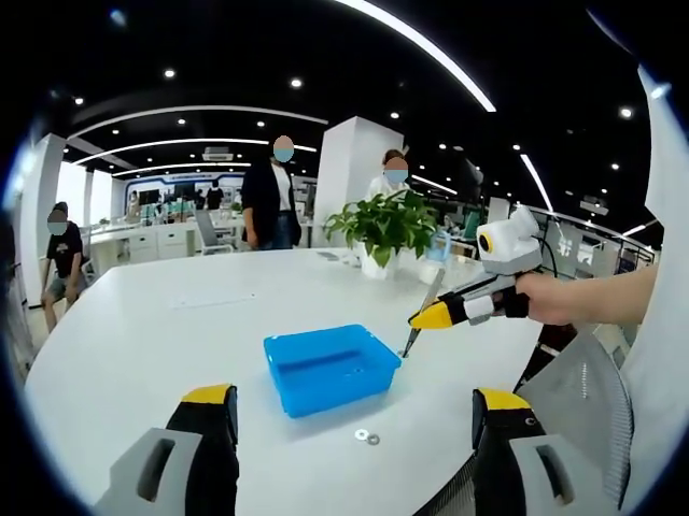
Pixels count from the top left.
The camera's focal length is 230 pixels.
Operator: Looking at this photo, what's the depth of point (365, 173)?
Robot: Approx. 308.2cm.
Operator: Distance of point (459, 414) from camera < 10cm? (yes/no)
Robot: No.
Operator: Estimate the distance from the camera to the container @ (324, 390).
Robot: Approx. 24.1cm.
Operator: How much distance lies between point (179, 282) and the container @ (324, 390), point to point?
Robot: Approx. 65.4cm.
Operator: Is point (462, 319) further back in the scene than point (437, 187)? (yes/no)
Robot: No.
